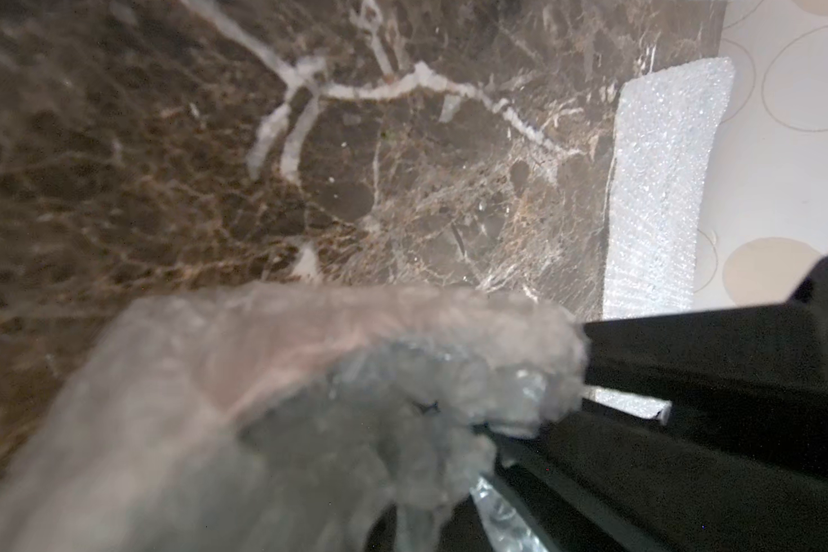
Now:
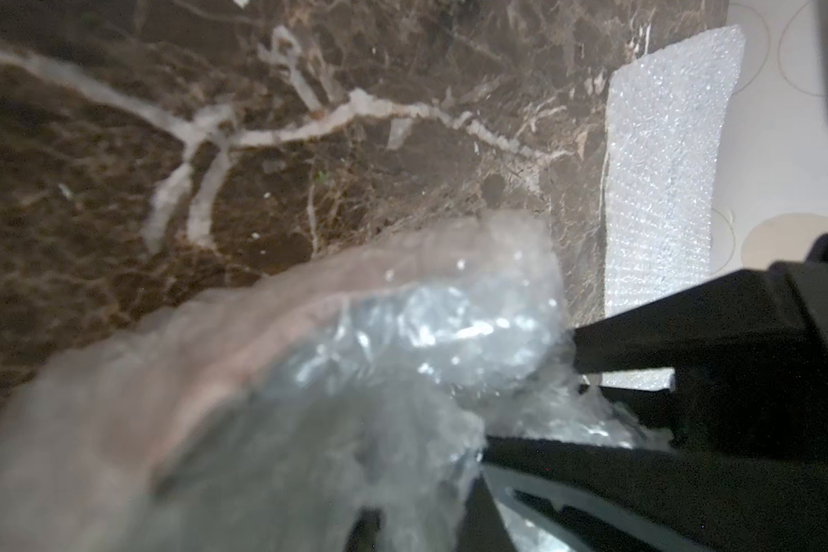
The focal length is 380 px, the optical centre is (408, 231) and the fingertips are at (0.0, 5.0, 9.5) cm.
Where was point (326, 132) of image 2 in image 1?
[394, 96]
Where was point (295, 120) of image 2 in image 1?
[371, 81]
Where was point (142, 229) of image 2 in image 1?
[247, 156]
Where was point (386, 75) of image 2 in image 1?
[444, 54]
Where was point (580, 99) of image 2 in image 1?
[594, 104]
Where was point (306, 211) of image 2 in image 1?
[371, 165]
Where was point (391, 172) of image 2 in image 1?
[440, 143]
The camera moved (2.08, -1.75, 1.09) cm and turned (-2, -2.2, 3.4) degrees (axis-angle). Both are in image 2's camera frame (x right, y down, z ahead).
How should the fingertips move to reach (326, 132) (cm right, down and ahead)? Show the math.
Same point in image 1: (394, 96)
Lens distortion: small
With the camera's turn undone = (394, 96) rotated by (2, 2.2, -3.4) degrees = (400, 82)
Disparity in x = 400 - 326 = 74 px
Pixels from centre = 400 - 408 = -8 px
Depth = (focal length * move right - pixels from centre * move ahead) / disparity = (380 * 2.08 - (-8) * 1.09) / 74 = (790.4 - (-8.72)) / 74 = 799.12 / 74 = 10.8 cm
Right of the camera = (x - centre x) * depth / focal length = (326 - 408) * 10.8 / 380 = -2.3 cm
Down from the camera = (y - centre y) * depth / focal length = (132 - 231) * 10.8 / 380 = -2.8 cm
Offset = (right, down, depth) - fingertips = (-2.3, -2.8, 10.8) - (0.0, 5.0, 9.5) = (-2.3, -7.8, 1.3) cm
Between the fingers? no
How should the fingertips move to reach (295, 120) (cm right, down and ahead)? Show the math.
Same point in image 1: (371, 81)
Lens distortion: small
With the camera's turn undone = (371, 81) rotated by (2, 2.2, -3.4) degrees = (376, 68)
Disparity in x = 376 - 295 = 81 px
Pixels from centre = 376 - 408 = -32 px
Depth = (focal length * move right - pixels from centre * move ahead) / disparity = (380 * 2.08 - (-32) * 1.09) / 81 = (790.4 - (-34.88)) / 81 = 825.28 / 81 = 10.2 cm
Right of the camera ~ -3.0 cm
Down from the camera ~ -2.8 cm
Offset = (right, down, depth) - fingertips = (-3.0, -2.8, 10.2) - (0.0, 5.0, 9.5) = (-3.0, -7.8, 0.7) cm
Between the fingers? no
